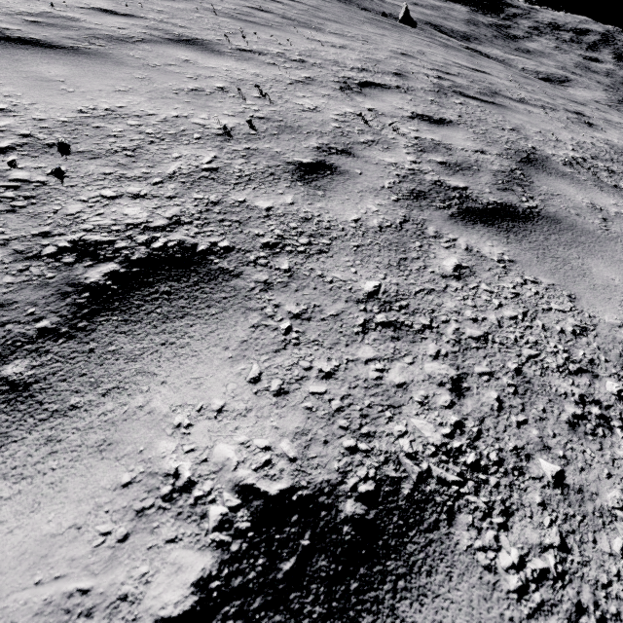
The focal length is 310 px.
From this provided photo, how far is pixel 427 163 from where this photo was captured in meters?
2.59

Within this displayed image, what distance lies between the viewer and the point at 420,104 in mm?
3848

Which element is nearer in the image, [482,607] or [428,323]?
[482,607]

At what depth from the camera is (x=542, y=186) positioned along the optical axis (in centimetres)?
286

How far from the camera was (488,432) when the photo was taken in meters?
1.04

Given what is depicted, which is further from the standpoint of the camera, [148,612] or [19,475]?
[19,475]

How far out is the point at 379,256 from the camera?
1.58m

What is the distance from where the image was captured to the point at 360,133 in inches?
106

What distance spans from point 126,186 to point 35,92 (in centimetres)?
128

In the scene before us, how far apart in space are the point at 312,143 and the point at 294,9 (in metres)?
8.80

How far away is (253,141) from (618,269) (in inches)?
103

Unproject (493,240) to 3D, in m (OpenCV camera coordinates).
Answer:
(1.14, -0.44, 1.96)

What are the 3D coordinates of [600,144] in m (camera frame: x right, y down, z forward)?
(4.42, -2.55, 4.77)

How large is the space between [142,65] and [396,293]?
3.13 meters

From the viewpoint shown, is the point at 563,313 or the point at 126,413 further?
the point at 563,313

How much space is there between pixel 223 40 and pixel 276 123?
268 cm

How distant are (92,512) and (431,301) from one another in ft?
4.51

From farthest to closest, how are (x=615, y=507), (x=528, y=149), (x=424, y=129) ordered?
(x=528, y=149) → (x=424, y=129) → (x=615, y=507)

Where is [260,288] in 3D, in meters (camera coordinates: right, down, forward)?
(-0.21, -0.09, 1.25)

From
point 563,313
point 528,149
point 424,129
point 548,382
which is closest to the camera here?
point 548,382

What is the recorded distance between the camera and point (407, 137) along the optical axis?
2.90 metres

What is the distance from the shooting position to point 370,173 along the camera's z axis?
2.21 metres

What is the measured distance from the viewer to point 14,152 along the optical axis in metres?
1.53
